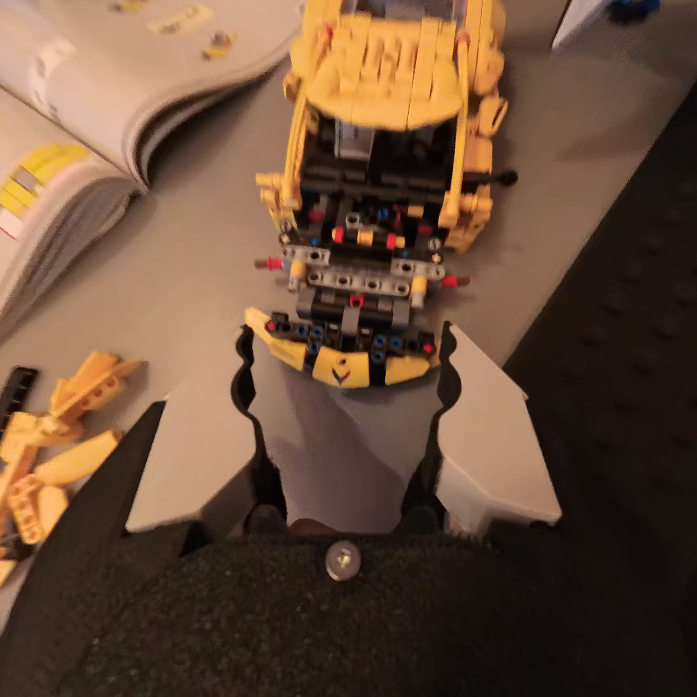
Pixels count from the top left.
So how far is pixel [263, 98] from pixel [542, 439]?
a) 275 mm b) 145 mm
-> a) 275 mm
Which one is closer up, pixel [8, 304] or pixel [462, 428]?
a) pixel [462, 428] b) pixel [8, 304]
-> a) pixel [462, 428]
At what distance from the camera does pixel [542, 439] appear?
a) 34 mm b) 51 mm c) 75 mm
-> c) 75 mm
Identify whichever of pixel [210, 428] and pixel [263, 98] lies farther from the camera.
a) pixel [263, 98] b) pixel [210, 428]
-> a) pixel [263, 98]
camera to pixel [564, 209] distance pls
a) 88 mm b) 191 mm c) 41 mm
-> b) 191 mm
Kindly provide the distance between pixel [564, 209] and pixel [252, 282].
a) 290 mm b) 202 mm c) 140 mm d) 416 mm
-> b) 202 mm
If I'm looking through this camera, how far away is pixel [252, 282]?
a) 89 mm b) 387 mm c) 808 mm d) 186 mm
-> d) 186 mm
